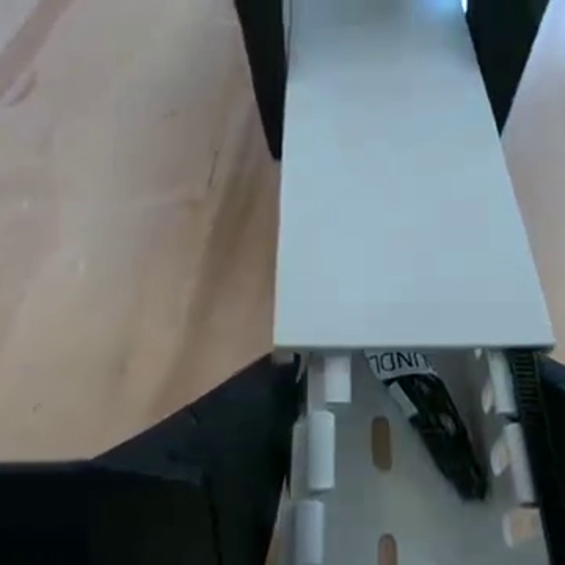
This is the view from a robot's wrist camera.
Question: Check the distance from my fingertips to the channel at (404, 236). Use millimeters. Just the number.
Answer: 31

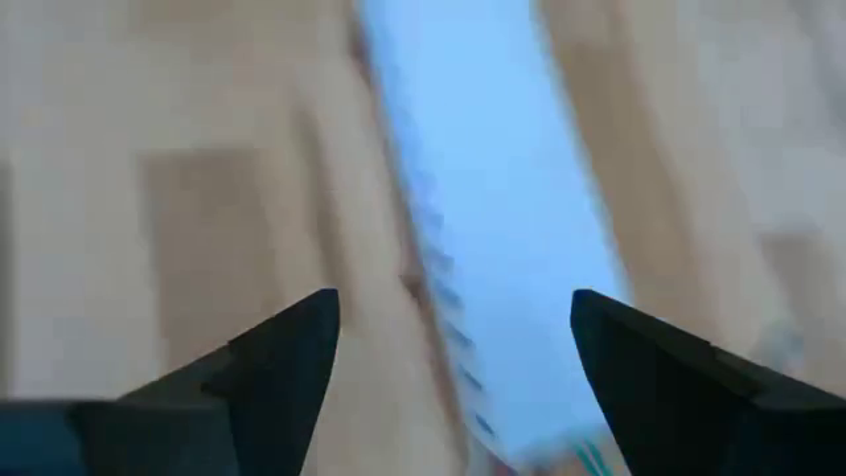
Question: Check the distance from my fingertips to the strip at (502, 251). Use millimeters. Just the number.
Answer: 61

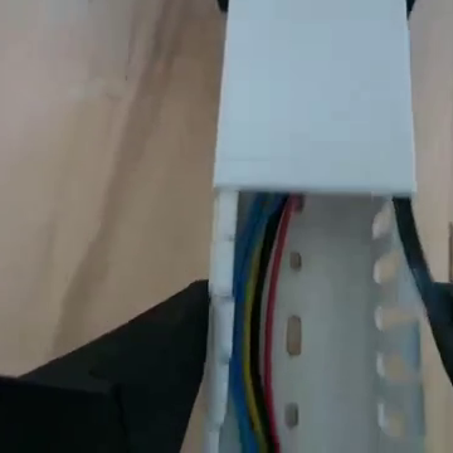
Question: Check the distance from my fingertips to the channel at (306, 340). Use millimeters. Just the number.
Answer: 29

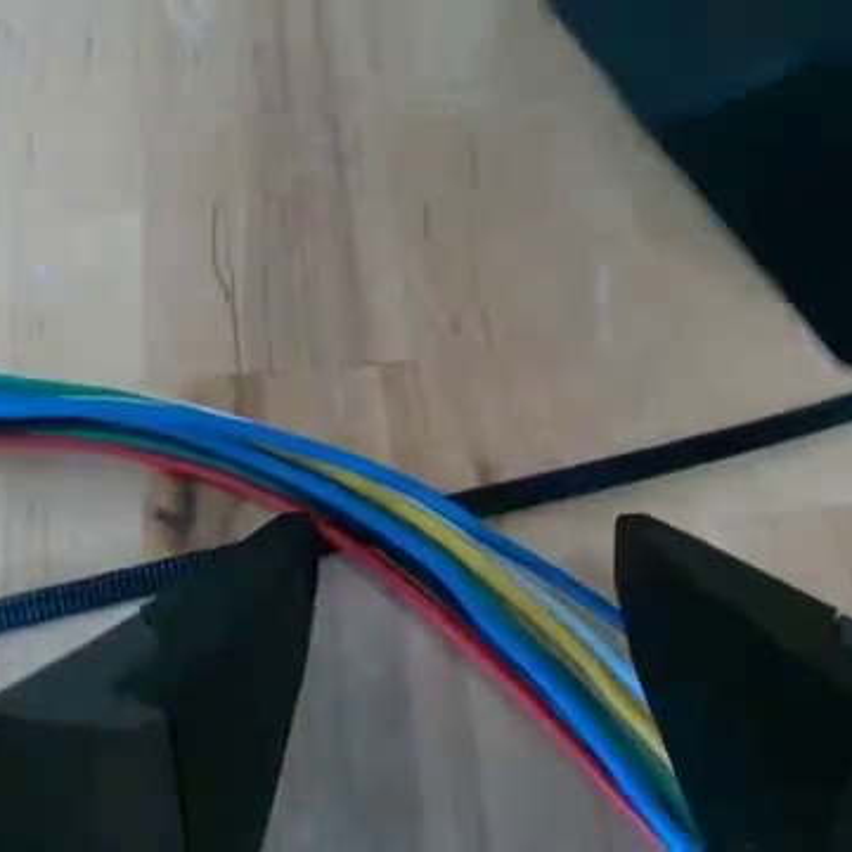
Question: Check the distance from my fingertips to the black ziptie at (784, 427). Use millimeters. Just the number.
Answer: 59

